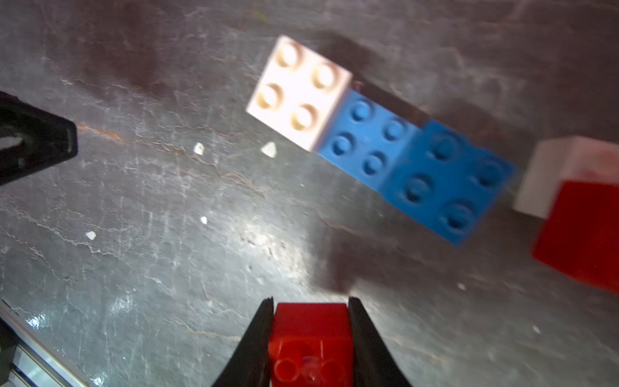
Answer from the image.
What's nearer the camera in this picture, point x=451, y=357 or point x=122, y=94?
A: point x=122, y=94 B: point x=451, y=357
Answer:
B
Estimate how far from the lens point x=133, y=154 is.
A: 7.8cm B: 15.0cm
Answer:
B
Where along the depth axis is point x=478, y=19, counting from the camera?
A: 4.9cm B: 10.3cm C: 21.6cm D: 45.5cm
Answer:
B
distance camera point x=552, y=139
A: 4.7cm B: 22.5cm C: 10.3cm
Answer:
C
Please tell me the depth of point x=74, y=51 as seen from the camera.
A: 9.5cm B: 6.0cm C: 15.1cm
Answer:
C
